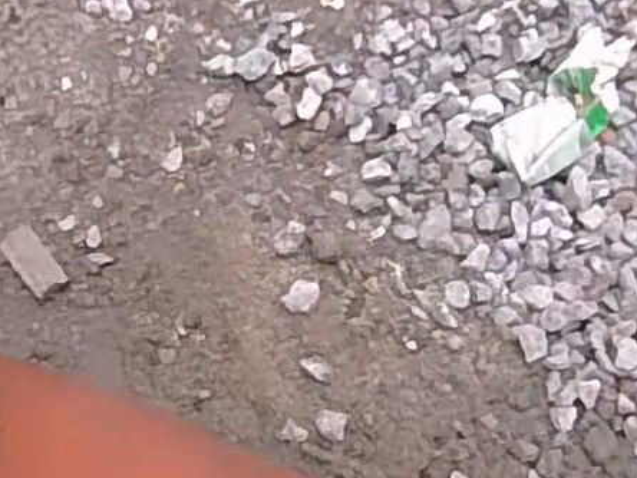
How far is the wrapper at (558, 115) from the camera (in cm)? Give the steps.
Endpoints: (630, 42), (511, 171)
Real span ≈ 14.8 cm
Span in the image = √((630 − 511)² + (171 − 42)²) = 176 px
Focal length ≈ 870 px
Depth = focal length × real span / span in the image = 870 × 14.8 / 176 = 73.2 cm
